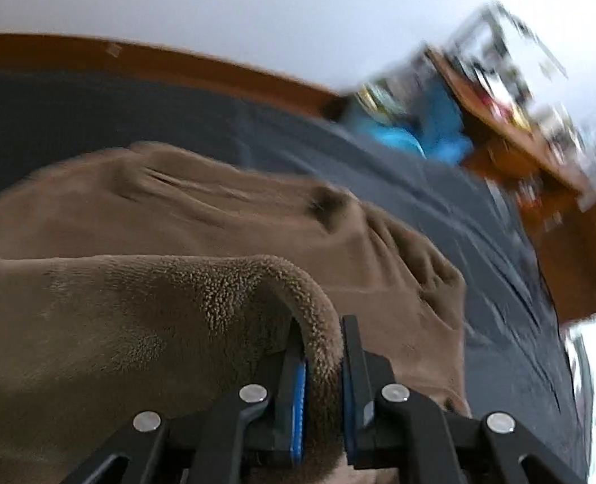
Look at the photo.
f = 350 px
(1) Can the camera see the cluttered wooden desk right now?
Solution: yep
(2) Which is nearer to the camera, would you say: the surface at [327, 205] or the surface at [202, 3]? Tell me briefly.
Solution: The surface at [327, 205].
